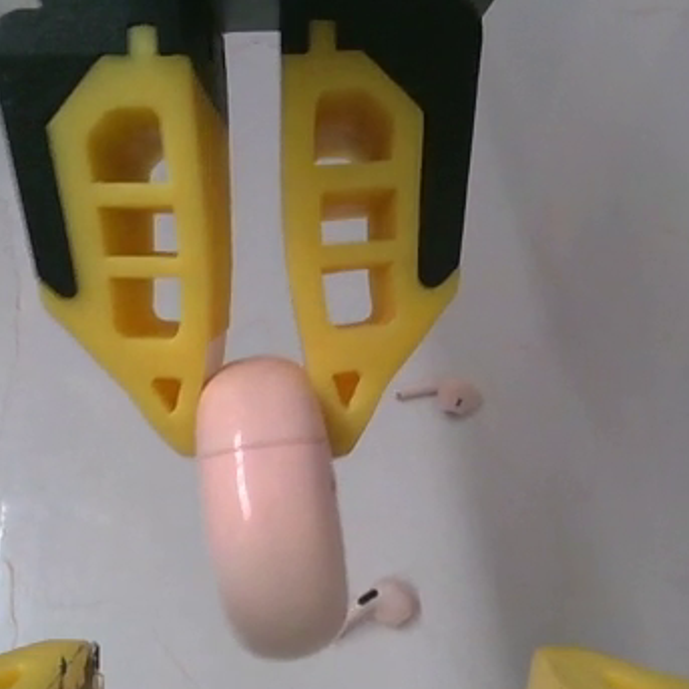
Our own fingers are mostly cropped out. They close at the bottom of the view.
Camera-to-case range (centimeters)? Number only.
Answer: 11
